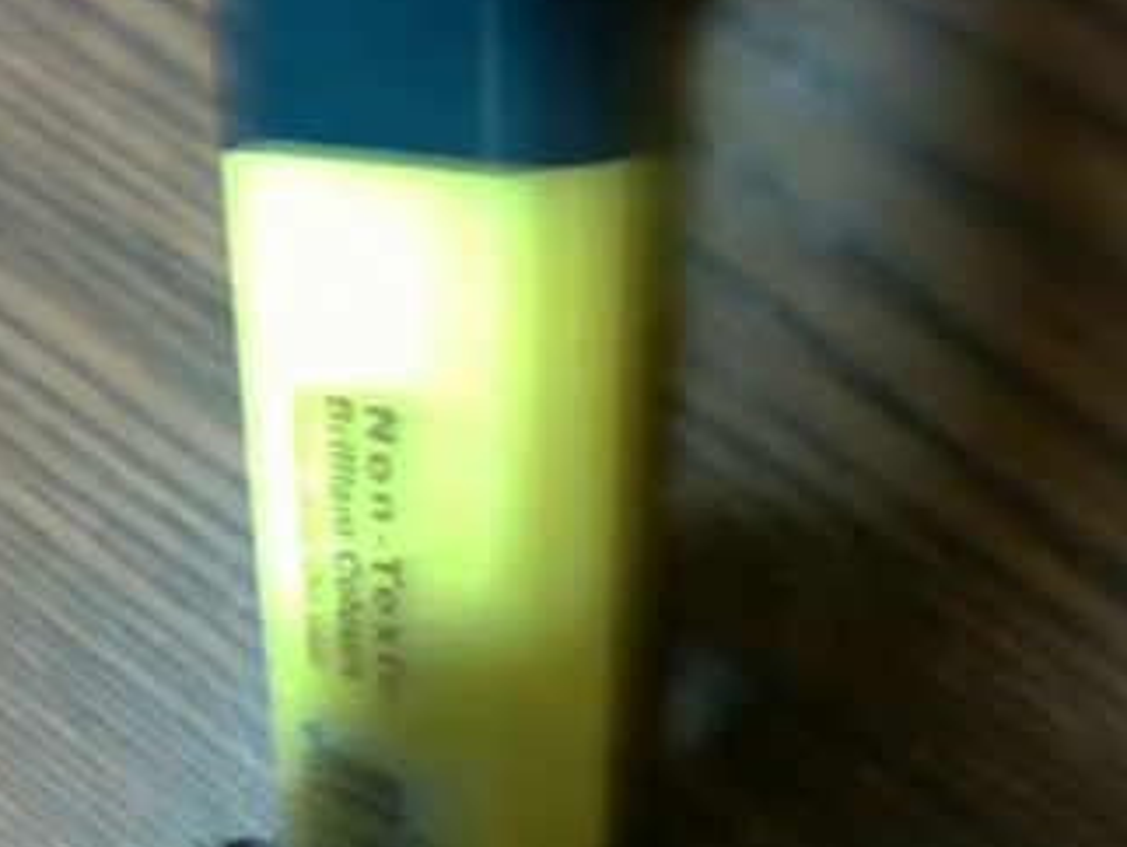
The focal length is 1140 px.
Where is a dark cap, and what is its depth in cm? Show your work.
Location: (432, 8)
Opposite edges: (222, 15), (642, 15)
Span in pixels = 642 - 222 = 420 px
Actual span ≈ 2.5 cm
Distance from the camera = focal length × actual span / span in pixels = 1140 × 2.5 / 420 = 6.8 cm
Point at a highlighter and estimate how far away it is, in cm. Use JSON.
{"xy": [446, 568], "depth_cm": 7.2}
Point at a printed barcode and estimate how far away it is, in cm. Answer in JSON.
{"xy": [365, 827], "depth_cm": 8.0}
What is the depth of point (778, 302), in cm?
7.2
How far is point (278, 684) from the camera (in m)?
0.081
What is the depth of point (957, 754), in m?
0.079
